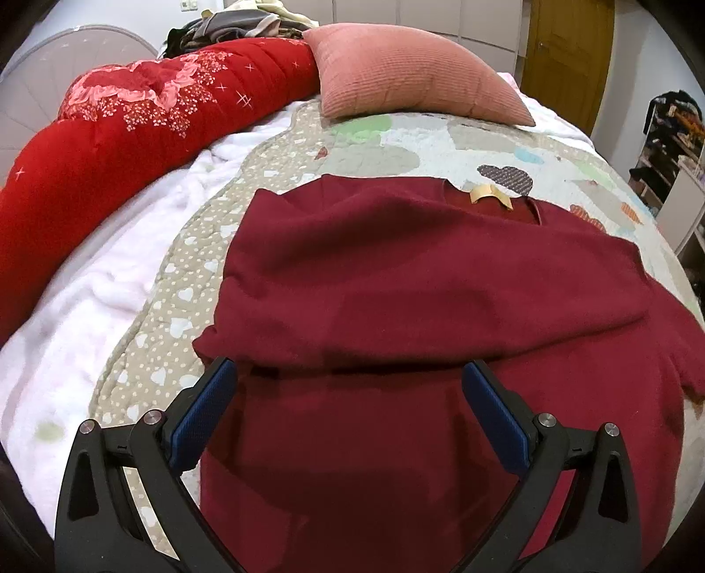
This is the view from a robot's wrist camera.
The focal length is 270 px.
Estimate depth: pixel 463,417. Measure in inches. -> 4.6 in
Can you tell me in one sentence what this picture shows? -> Two black gripper fingers with blue pads are in front of a partly folded maroon garment lying on a bed with a heart-patterned cover, with a pink pillow and a rolled red quilt behind it.
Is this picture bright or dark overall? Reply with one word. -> Bright
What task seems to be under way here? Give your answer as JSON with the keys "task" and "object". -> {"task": "folding clothing", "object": "maroon garment"}
